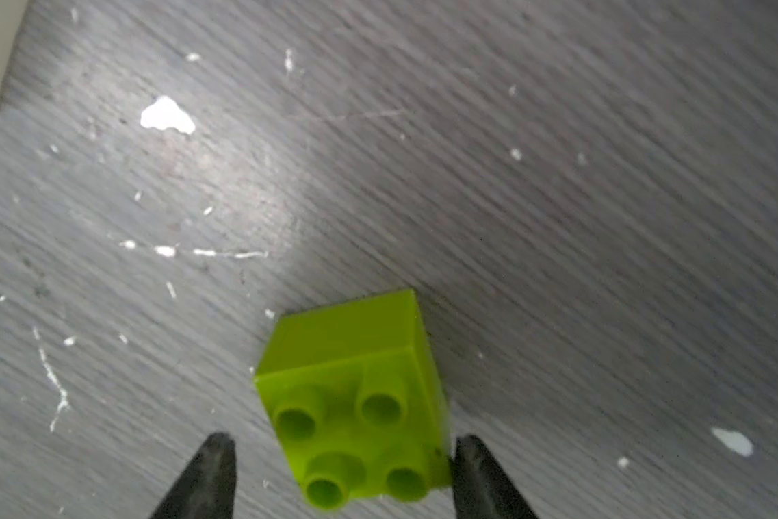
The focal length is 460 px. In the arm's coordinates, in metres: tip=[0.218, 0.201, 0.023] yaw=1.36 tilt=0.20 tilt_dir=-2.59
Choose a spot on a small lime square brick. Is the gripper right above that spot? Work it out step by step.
Small lime square brick: pixel (358, 401)
Where the gripper would land: (391, 460)
Gap right in the image ≈ -0.006 m
Gap up in the image ≈ 0.021 m
Image right, in the arm's axes = (cos(yaw), sin(yaw)) = (cos(1.36), sin(1.36)) = (0.209, 0.978)
Image up, in the arm's axes = (-sin(yaw), cos(yaw)) = (-0.978, 0.209)
Move = gap right × image right + gap up × image up = -0.006 × (0.209, 0.978) + 0.021 × (-0.978, 0.209) = (-0.022, -0.001) m
Target = tip + move = (0.218, 0.201) + (-0.022, -0.001) = (0.196, 0.200) m
Distance to move = √((-0.022)² + (-0.001)²) = 0.022 m
Lined up (within 0.02 m)? 0.022 ≥ 0.02, so no
